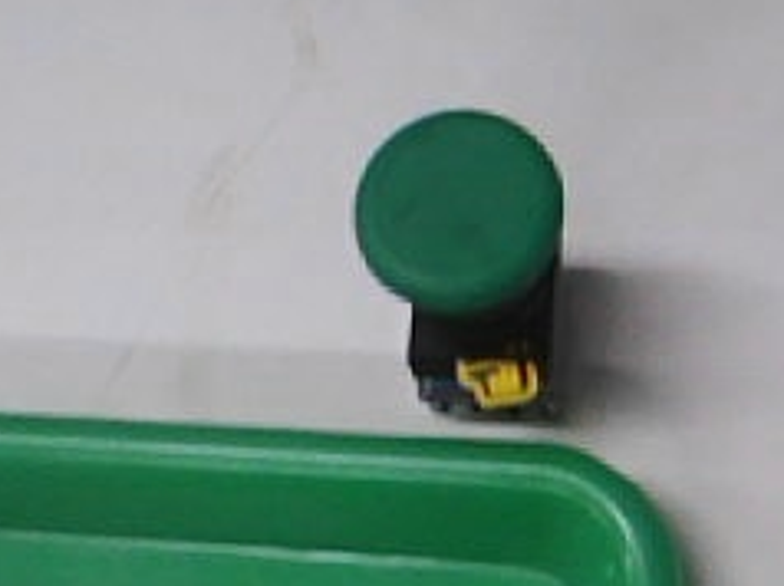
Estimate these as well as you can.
<question>how wide would u say the green button near column 459, row 215 is</question>
<answer>roughly 37 mm</answer>
<question>How far from the camera would you say the green button near column 459, row 215 is?</question>
<answer>roughly 296 mm</answer>
